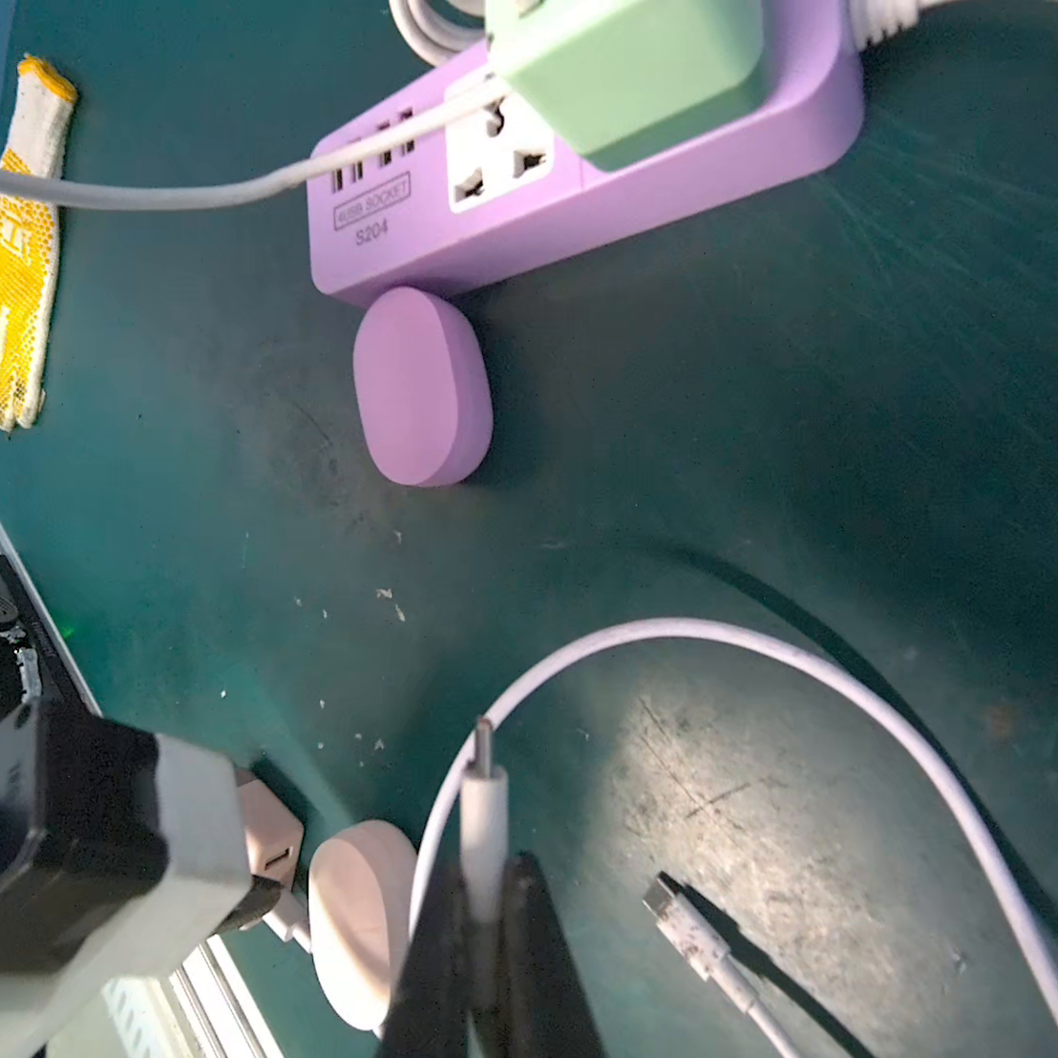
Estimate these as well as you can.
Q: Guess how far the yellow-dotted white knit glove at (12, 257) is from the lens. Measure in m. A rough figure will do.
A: Approximately 0.44 metres.
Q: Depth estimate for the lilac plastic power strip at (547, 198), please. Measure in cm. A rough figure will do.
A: Approximately 17 centimetres.
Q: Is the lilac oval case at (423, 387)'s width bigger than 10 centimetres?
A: No.
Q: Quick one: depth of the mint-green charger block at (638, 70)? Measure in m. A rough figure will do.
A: Approximately 0.12 metres.
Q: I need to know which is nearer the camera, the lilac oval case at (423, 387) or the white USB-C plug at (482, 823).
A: The white USB-C plug.
